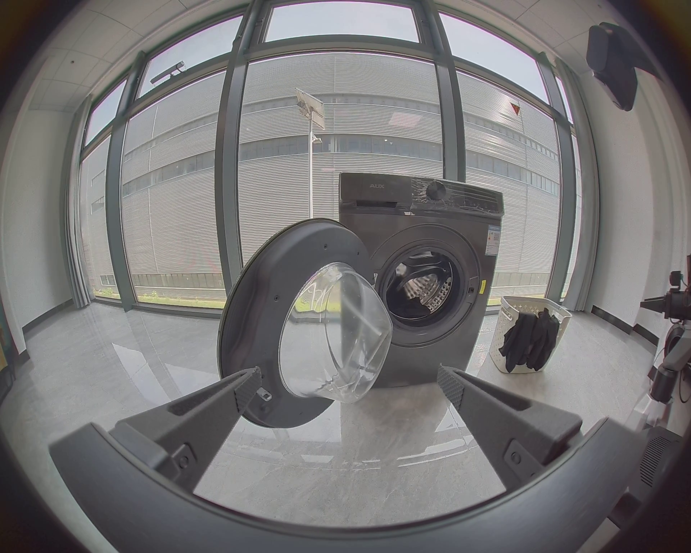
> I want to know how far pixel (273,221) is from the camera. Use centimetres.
Approx. 115.0 cm
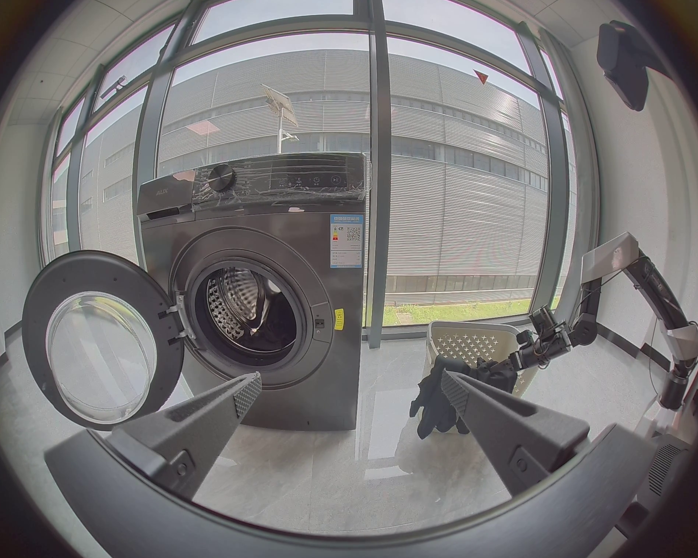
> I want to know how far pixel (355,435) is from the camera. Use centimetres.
Approx. 55.8 cm
